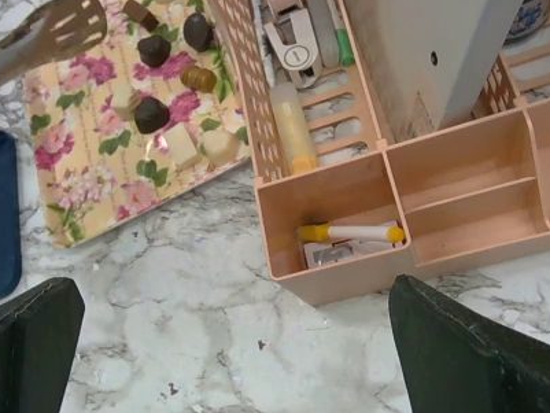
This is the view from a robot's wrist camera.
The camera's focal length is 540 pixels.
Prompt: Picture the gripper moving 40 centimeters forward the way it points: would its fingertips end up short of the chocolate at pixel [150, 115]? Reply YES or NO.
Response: NO

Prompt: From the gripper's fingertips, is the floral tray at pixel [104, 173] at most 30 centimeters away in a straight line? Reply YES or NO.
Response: NO

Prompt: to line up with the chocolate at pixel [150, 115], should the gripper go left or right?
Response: left

